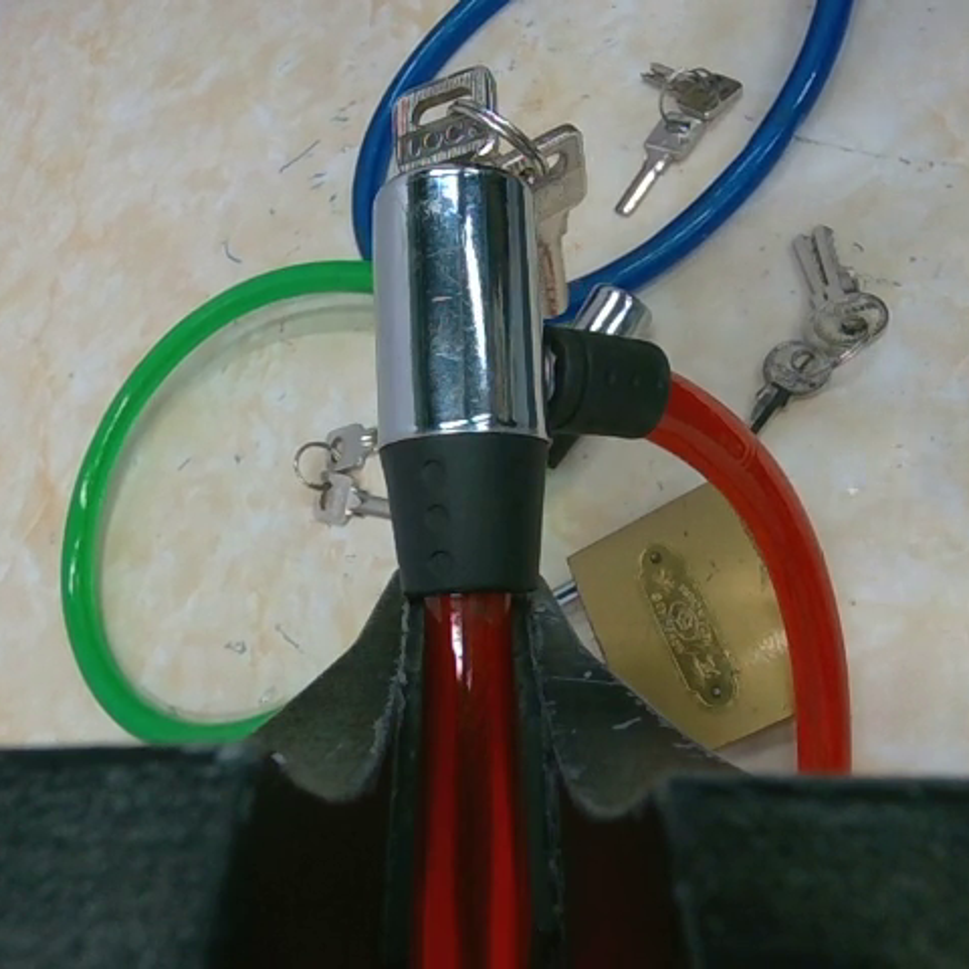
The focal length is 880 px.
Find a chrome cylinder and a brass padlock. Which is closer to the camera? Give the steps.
Chrome cylinder: pixel (453, 210), depth ≈ 11.9 cm
Brass padlock: pixel (673, 584), depth ≈ 23.7 cm
Comparison: 11.9 < 23.7
Closer: chrome cylinder
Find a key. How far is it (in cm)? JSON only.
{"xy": [798, 364], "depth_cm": 25.5}
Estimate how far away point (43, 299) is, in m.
0.474
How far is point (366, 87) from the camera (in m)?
0.399
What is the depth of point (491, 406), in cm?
11.6
